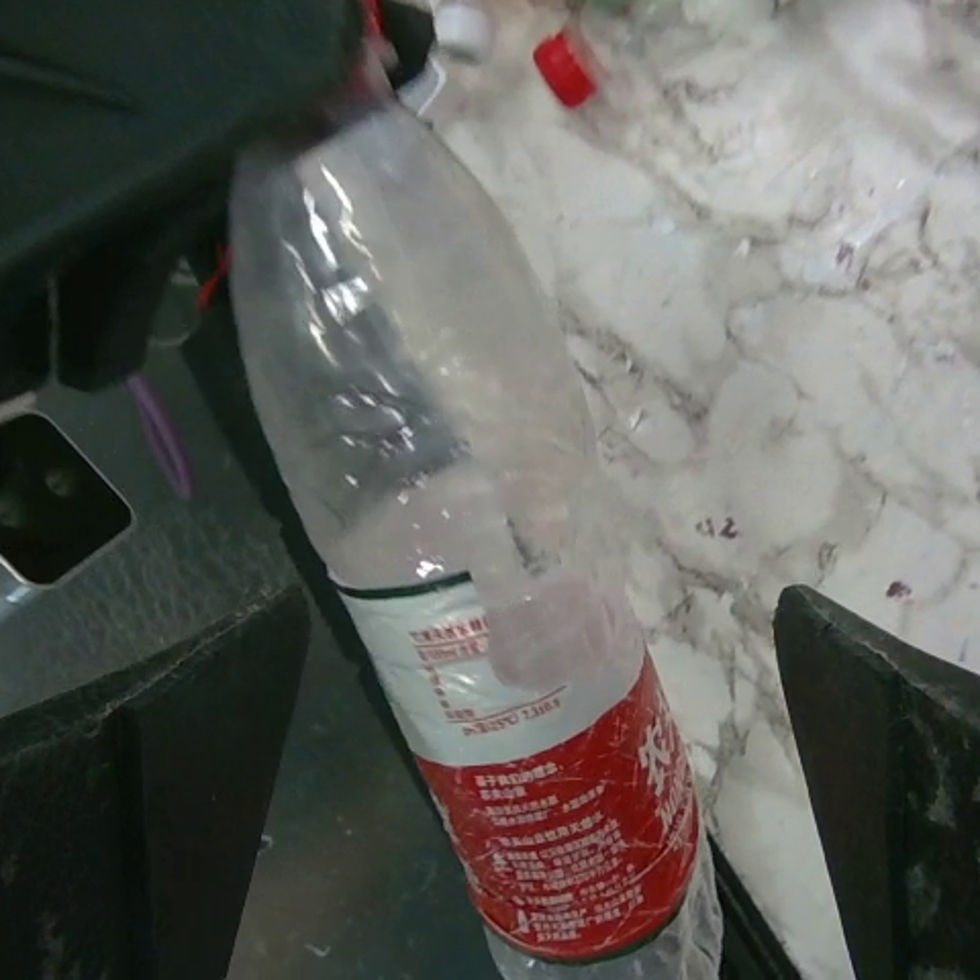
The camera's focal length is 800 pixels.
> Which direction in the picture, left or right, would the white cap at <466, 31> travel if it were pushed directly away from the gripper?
left
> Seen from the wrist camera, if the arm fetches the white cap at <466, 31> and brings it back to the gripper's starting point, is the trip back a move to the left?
no
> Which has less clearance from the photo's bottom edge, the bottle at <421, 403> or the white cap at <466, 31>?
the bottle
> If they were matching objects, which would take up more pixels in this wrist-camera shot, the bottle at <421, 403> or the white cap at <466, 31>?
the bottle
